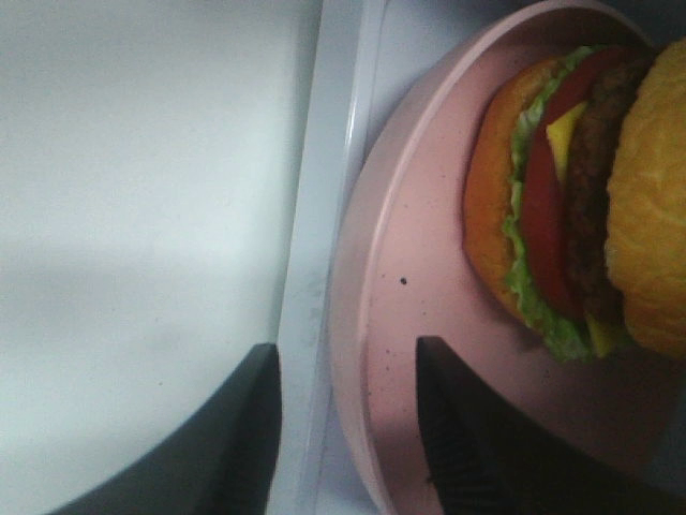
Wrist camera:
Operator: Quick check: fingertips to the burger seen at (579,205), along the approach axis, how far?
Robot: Around 5.5 cm.
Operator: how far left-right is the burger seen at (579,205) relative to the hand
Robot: Right by 7.3 cm.
